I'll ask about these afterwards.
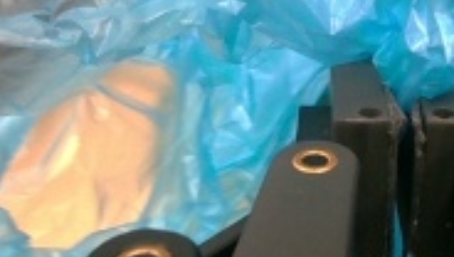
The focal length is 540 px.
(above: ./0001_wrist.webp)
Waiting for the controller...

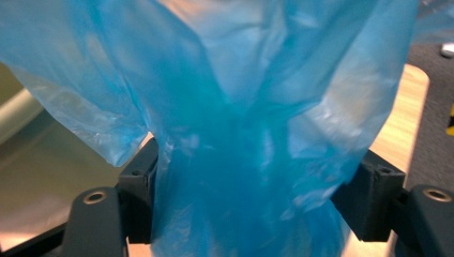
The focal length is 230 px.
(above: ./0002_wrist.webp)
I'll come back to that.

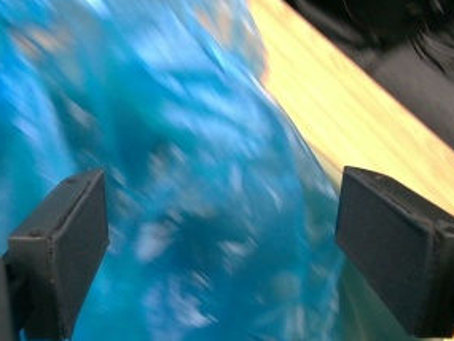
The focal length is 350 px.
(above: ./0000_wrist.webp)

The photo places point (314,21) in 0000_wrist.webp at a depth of 1538 mm.
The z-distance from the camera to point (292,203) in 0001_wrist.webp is 69 mm.
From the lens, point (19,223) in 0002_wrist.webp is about 271 mm away.
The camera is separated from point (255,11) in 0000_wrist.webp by 554 mm.
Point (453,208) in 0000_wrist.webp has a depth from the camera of 405 mm.
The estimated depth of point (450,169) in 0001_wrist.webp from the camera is 82 mm.
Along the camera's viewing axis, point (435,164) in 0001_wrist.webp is 82 mm out.
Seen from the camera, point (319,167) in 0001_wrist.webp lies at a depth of 77 mm.
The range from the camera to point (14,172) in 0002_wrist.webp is 306 mm.
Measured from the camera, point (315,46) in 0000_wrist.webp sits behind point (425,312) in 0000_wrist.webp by 453 mm.
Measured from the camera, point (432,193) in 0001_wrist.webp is 83 mm away.
